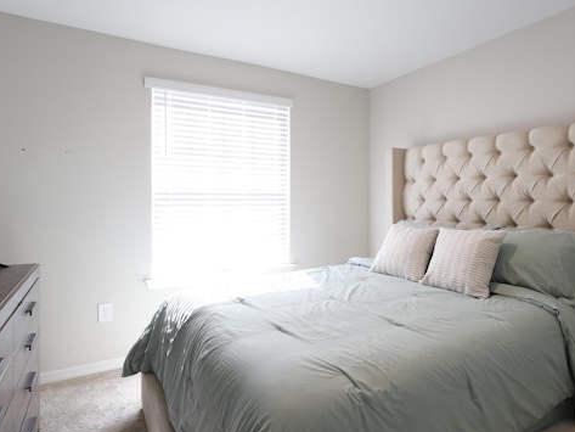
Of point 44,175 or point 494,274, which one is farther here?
point 44,175

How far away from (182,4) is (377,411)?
2.36 metres

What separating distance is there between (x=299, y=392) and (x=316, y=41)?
97.6 inches

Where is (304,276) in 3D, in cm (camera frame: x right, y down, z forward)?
(12, 39, 246)

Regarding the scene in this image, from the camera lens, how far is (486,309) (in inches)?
65.7

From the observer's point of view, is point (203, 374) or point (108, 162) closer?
point (203, 374)

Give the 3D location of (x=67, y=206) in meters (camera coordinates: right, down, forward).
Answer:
(-1.48, -0.07, 2.72)

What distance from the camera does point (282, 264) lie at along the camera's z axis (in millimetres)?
3473

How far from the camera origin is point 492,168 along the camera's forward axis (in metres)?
2.50

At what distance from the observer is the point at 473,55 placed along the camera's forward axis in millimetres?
2765

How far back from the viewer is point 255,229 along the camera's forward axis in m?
3.37

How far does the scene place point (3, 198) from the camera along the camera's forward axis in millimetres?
2573

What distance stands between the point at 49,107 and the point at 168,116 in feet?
2.46

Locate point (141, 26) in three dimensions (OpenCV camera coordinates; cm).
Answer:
(-97, -127, 263)

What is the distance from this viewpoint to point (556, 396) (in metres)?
1.44

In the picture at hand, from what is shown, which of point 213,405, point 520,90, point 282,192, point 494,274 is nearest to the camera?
point 213,405

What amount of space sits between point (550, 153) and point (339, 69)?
6.12 feet

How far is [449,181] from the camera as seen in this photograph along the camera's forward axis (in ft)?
9.26

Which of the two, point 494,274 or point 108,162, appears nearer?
point 494,274

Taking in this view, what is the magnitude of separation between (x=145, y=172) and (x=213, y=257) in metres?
0.85

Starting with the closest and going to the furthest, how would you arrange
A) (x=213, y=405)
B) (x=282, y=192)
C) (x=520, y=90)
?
(x=213, y=405) < (x=520, y=90) < (x=282, y=192)

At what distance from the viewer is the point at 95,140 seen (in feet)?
9.15

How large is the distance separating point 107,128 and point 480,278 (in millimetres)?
2642
